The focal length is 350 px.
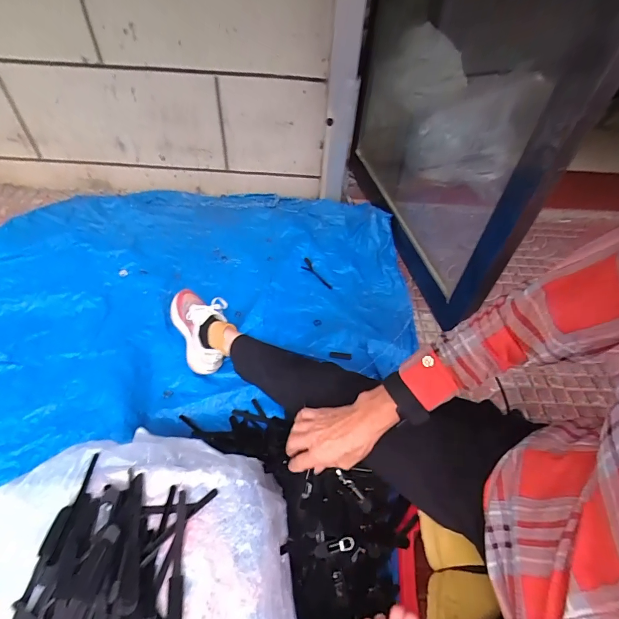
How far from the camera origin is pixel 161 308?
3.301 feet

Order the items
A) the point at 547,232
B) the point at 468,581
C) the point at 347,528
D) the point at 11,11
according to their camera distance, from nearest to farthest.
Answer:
the point at 468,581, the point at 347,528, the point at 11,11, the point at 547,232

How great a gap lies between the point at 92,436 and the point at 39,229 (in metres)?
0.75

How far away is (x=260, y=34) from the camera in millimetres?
971

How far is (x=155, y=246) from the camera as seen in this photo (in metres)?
1.17

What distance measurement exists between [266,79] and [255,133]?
184 millimetres

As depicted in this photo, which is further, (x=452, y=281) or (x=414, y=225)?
(x=414, y=225)

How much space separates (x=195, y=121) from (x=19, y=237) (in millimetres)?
658

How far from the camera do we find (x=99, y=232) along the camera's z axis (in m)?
1.17

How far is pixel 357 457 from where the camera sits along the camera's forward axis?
1.367ft

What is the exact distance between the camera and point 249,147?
1.23m

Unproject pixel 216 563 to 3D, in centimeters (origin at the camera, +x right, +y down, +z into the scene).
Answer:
(-11.4, 31.0, 43.3)

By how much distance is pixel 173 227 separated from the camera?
3.992ft

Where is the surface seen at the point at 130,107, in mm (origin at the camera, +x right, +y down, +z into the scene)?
(-555, -628, 1099)

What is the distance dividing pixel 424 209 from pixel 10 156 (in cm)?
152.6

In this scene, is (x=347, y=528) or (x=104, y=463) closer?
(x=104, y=463)

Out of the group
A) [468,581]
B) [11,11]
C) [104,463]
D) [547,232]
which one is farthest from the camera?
[547,232]

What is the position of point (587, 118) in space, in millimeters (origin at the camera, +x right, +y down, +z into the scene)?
(401, -276, 510)

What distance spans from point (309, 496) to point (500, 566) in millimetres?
285

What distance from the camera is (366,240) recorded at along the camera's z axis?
1174mm

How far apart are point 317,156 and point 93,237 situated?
0.80 metres

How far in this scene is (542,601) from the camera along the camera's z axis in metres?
0.30

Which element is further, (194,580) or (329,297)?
(329,297)
